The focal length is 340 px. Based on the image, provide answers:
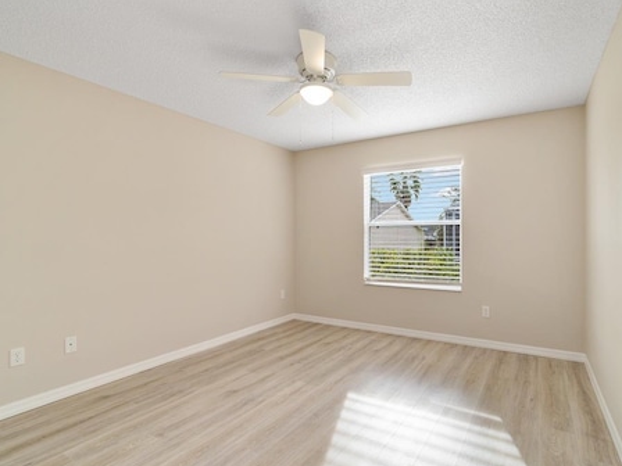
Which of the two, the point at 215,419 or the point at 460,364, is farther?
the point at 460,364

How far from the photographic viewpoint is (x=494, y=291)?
362cm

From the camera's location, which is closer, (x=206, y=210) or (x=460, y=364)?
(x=460, y=364)

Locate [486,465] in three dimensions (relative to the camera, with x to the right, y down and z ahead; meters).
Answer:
(0.95, 1.25, 1.77)

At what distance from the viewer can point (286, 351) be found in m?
3.70

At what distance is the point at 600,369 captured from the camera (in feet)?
7.71

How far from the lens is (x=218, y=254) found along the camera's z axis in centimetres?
406

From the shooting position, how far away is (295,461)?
1.88 metres

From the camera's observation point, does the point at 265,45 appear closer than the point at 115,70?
Yes

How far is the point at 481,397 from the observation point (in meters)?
2.52

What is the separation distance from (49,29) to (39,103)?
667 millimetres

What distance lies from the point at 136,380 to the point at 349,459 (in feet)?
6.80

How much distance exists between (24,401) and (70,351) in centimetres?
40

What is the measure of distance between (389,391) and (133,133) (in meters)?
3.20

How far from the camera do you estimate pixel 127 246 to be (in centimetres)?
323

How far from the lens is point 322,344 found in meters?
3.92

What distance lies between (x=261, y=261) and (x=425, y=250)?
2146 mm

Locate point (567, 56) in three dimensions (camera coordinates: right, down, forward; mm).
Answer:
(1840, -1265, 2338)

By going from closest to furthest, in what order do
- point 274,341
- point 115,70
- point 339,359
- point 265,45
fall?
point 265,45, point 115,70, point 339,359, point 274,341

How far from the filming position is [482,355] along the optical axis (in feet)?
11.2

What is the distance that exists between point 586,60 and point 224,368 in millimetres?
3881

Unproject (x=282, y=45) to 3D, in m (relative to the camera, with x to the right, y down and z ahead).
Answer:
(-0.18, -1.26, 2.32)

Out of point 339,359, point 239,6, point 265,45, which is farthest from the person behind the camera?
point 339,359
